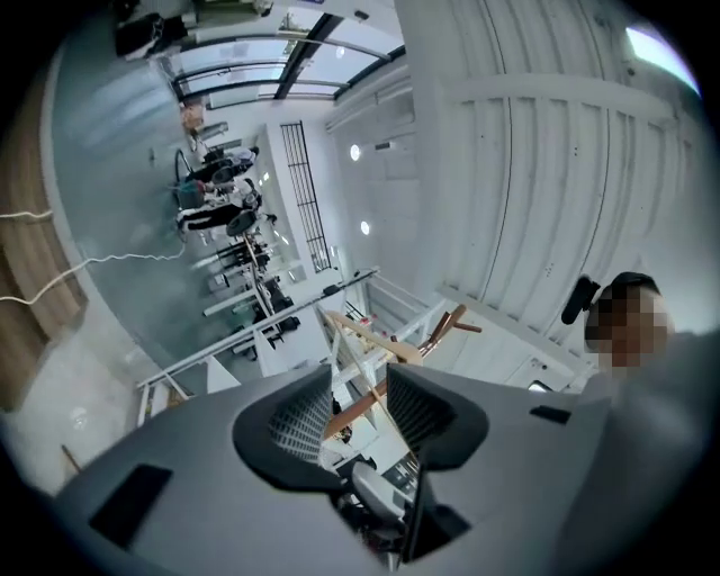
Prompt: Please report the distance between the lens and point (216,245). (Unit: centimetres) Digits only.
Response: 301

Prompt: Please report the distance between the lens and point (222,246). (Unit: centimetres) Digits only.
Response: 308

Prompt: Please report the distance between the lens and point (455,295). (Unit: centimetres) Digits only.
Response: 170

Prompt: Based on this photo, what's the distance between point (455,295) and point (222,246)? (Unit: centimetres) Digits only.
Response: 442

